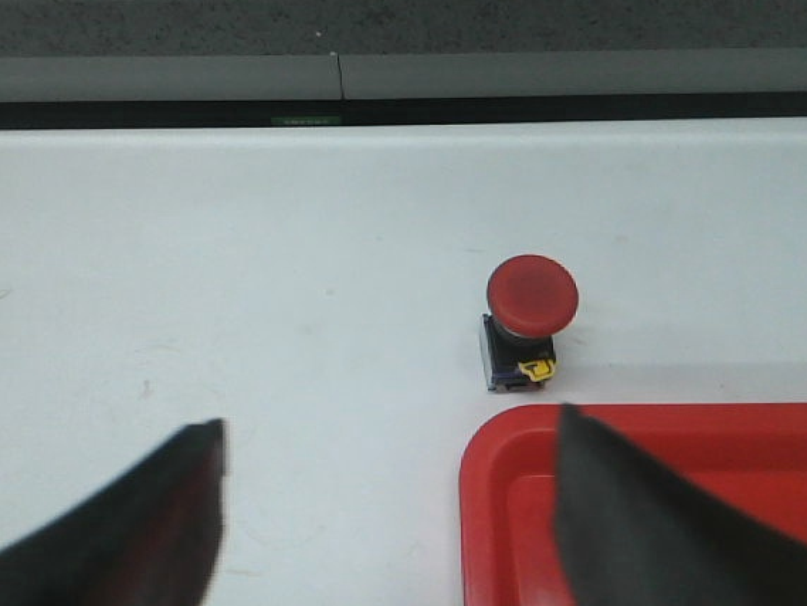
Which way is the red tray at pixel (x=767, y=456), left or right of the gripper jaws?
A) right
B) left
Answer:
A) right
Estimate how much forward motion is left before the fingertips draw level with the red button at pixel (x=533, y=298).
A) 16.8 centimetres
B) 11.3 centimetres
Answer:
A) 16.8 centimetres
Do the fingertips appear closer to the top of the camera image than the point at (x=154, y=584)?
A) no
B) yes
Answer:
B) yes
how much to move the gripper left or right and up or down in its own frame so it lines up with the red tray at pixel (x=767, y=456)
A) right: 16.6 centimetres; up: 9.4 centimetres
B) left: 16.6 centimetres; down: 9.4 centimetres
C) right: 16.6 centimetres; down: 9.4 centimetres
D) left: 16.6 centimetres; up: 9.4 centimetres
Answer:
C) right: 16.6 centimetres; down: 9.4 centimetres
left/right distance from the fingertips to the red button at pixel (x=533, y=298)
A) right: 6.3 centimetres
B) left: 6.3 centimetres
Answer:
A) right: 6.3 centimetres
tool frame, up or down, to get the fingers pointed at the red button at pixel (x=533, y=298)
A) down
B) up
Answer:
A) down
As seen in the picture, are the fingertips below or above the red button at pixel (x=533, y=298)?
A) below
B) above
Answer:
A) below
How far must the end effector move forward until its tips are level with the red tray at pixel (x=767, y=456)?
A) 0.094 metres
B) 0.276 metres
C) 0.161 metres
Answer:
C) 0.161 metres
